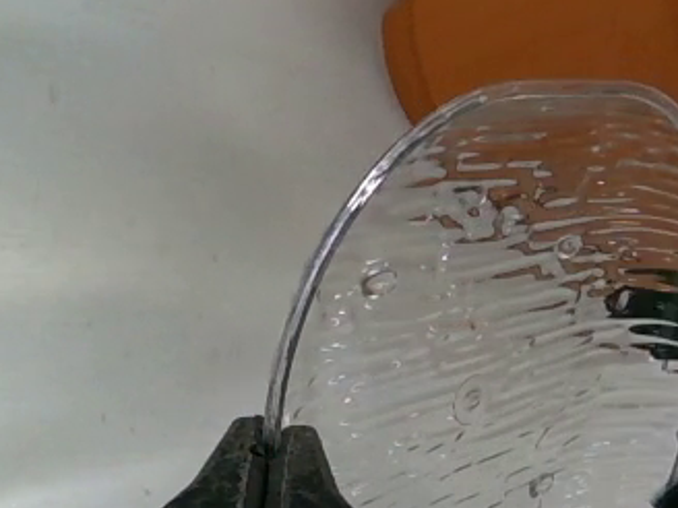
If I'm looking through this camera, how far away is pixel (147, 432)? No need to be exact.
About 12 inches.
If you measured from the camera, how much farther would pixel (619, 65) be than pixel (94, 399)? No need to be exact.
Around 2 inches deeper.
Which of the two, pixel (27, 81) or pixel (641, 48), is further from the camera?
The more distant is pixel (641, 48).
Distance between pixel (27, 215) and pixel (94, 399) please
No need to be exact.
I get 3 inches.
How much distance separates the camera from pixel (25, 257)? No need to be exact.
It's about 11 inches away.
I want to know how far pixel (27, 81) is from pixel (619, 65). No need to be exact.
My estimate is 9 inches.
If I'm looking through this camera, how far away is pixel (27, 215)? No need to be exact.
That's 11 inches.
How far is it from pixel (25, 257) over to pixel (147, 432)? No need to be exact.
About 3 inches.
